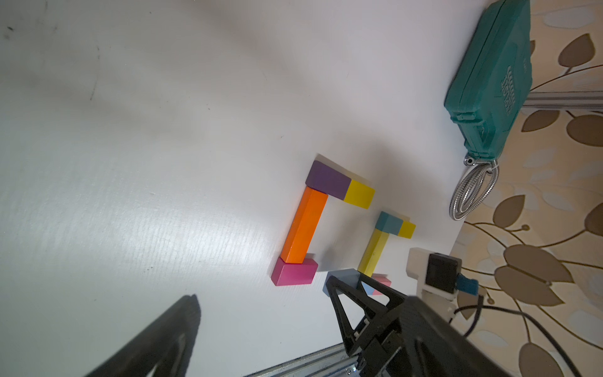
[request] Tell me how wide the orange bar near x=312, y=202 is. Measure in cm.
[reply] Around 3.0cm across.
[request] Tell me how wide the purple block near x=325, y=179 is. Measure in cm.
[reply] Around 2.9cm across.
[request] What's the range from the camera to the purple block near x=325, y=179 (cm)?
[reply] 24.9cm, roughly.
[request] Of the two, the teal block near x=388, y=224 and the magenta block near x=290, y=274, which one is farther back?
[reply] The teal block is further.
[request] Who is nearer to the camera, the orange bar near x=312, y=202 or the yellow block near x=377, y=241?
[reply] The orange bar is closer.
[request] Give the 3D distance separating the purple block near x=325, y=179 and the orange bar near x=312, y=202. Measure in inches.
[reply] Just about 1.1in.
